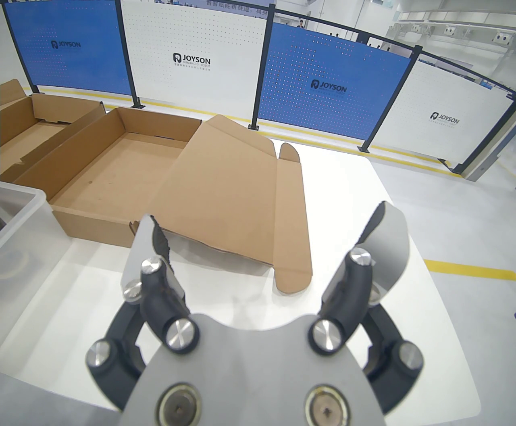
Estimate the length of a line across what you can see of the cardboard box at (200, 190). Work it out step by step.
Real span ≈ 48.2 cm
Endpoints: (52, 151), (306, 218)
Apparent span = √((306 - 52)² + (218 - 151)²) = 263 px
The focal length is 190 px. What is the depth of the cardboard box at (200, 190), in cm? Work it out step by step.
Distance from the camera = focal length · real span / apparent span = 190 · 48.2 / 263 = 34.8 cm
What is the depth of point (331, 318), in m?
0.064
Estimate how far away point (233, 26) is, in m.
1.773
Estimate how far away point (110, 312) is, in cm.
22.7
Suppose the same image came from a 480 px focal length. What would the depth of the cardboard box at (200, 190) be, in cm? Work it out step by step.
Distance from the camera = focal length · real span / apparent span = 480 · 48.2 / 263 = 88.0 cm
